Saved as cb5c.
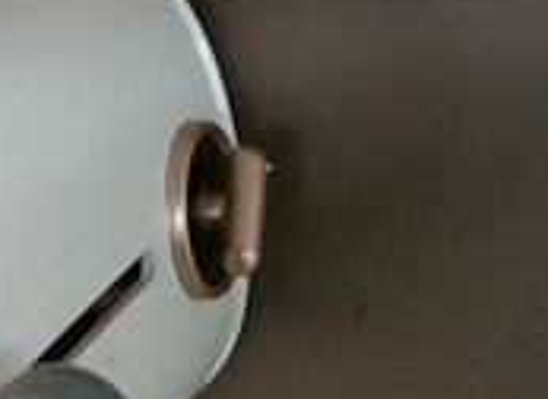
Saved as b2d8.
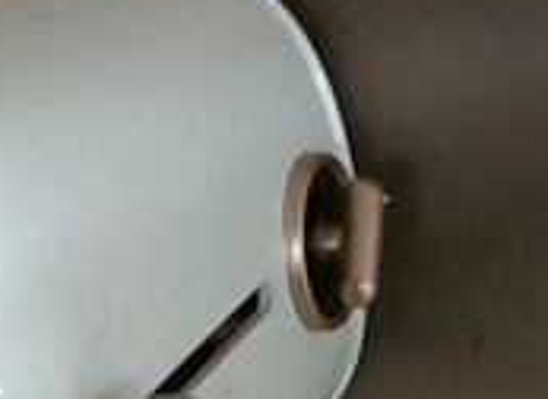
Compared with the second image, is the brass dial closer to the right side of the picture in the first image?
no

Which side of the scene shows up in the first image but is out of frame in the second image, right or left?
right

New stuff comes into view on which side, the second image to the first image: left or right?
right

